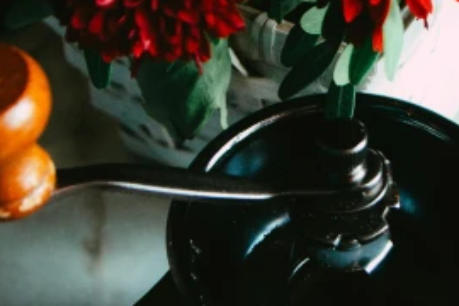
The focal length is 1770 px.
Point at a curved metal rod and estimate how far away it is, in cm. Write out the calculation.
Pixel: (177, 184)
Endpoints: (58, 177), (344, 194)
Size in the image = sqrt((344 - 58)**2 + (194 - 177)**2) = 287 px
Actual size ~ 7.5 cm
Distance = focal length * actual size / size in the image = 1770 * 7.5 / 287 = 46.3 cm
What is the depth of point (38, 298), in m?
0.727
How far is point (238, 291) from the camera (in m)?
0.586
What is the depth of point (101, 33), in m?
0.435
